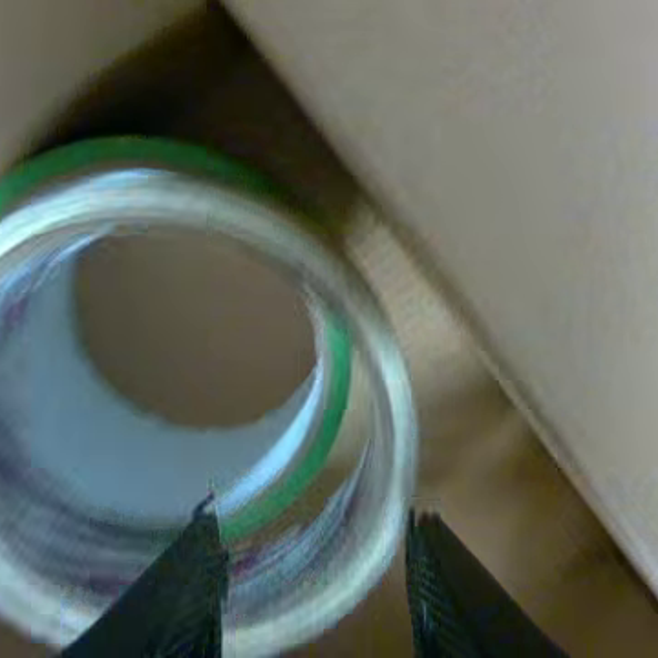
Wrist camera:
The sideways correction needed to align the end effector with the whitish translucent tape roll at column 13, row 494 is 6 cm left.
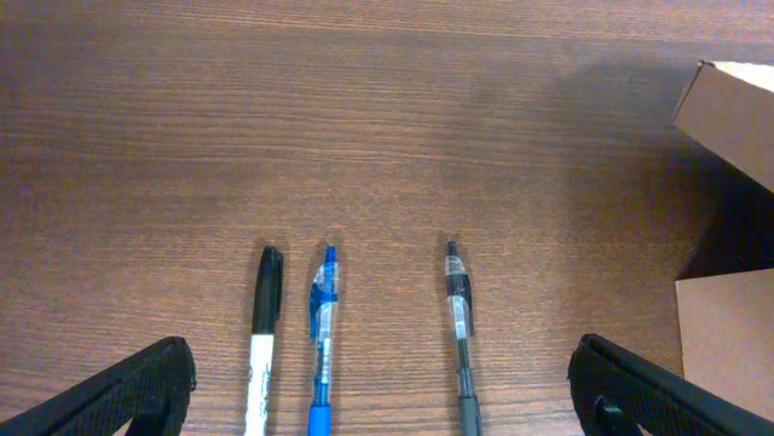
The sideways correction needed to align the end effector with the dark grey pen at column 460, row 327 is 4 cm right.
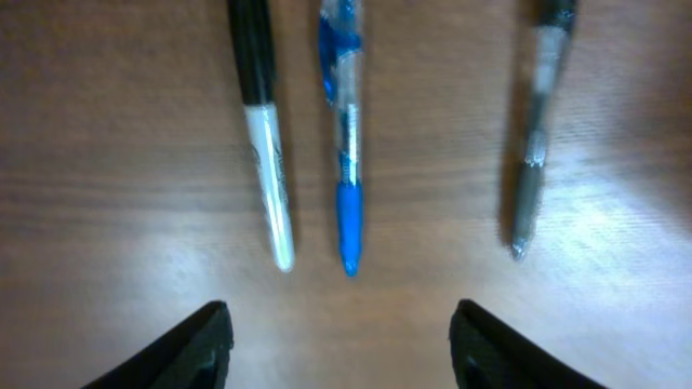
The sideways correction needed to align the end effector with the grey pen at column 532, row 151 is 8 cm right.
